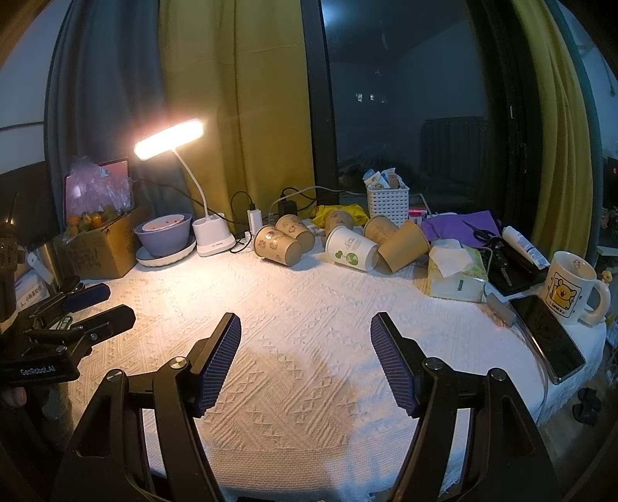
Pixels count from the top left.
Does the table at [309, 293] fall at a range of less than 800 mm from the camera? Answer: yes
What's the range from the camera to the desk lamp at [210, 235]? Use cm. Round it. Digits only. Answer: 58
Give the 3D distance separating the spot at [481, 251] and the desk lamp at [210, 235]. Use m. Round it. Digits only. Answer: 0.62
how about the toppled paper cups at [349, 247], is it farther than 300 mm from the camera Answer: yes
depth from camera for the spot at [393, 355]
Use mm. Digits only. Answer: 85
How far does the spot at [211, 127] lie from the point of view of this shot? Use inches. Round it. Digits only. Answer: 19
